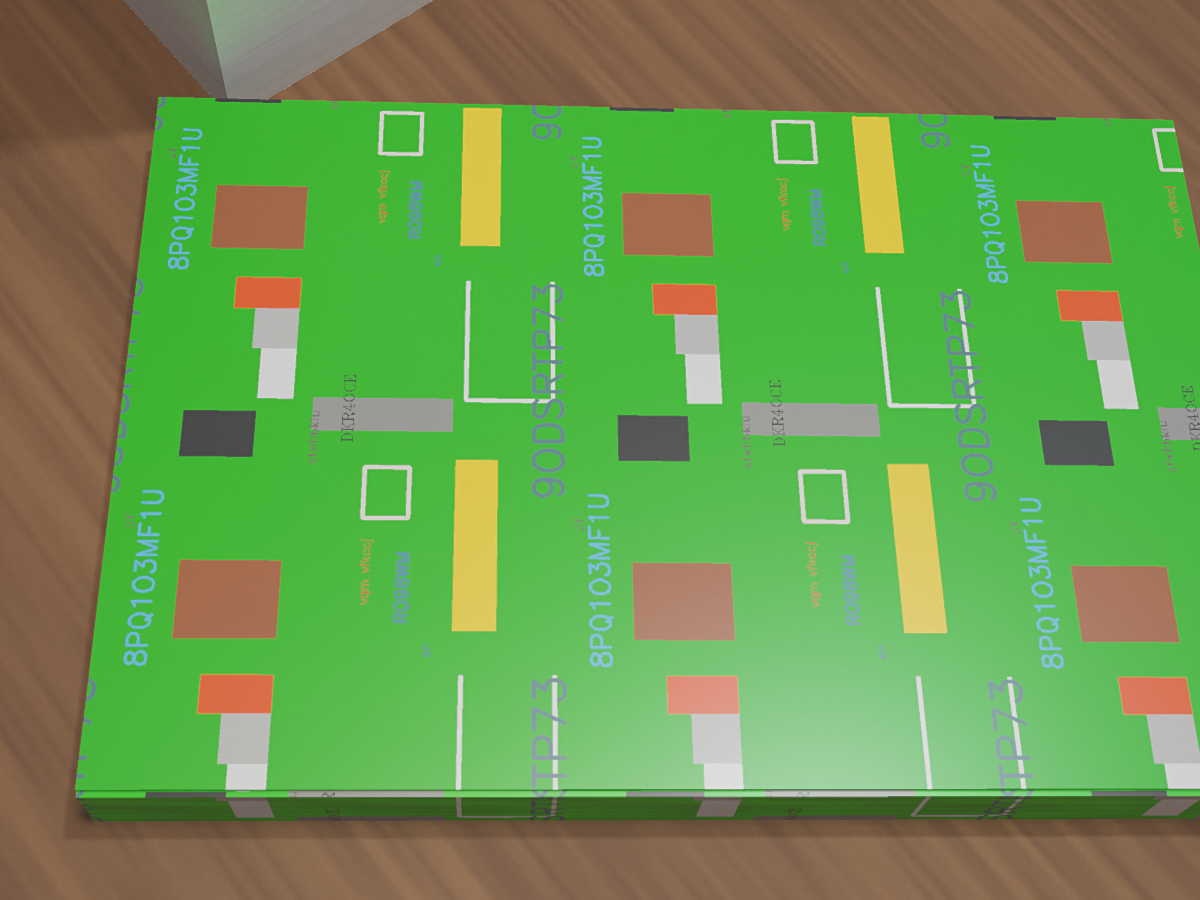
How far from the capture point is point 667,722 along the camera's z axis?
0.966 feet

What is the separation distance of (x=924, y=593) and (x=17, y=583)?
6.50 inches

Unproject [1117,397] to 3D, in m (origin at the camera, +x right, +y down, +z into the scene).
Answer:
(0.099, -0.010, 0.328)

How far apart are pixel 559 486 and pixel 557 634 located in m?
0.029

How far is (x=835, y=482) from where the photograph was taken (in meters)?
0.317

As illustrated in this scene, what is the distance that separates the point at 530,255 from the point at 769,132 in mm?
58

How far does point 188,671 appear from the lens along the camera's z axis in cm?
29.3

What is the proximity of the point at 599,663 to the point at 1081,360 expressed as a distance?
0.112 metres

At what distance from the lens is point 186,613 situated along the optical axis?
0.978 feet

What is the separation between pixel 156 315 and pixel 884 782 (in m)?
0.158

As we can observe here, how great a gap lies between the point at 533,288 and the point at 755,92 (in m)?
0.080

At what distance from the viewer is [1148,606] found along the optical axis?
1.015 ft

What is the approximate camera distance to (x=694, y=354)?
1.073 ft

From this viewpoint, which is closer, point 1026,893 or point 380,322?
point 1026,893

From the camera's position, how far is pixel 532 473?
0.314m

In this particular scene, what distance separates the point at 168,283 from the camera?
0.327m

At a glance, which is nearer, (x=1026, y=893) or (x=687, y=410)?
(x=1026, y=893)

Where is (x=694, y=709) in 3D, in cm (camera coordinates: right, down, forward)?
(1.6, 4.5, 29.6)

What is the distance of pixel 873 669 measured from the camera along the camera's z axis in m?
0.301

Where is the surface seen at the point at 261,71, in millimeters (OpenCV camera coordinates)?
(-71, -79, 360)

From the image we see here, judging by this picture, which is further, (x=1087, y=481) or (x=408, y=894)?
(x=1087, y=481)
